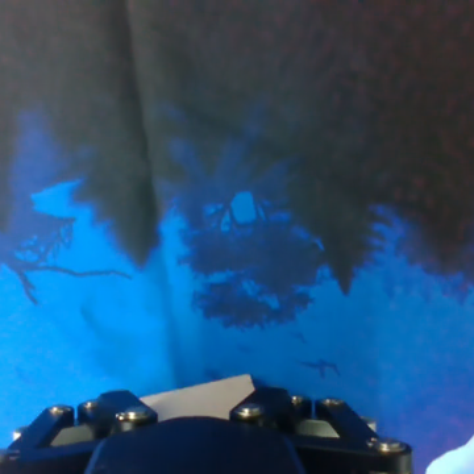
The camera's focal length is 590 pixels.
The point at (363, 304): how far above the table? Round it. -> 0cm.
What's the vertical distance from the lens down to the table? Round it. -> 28cm.
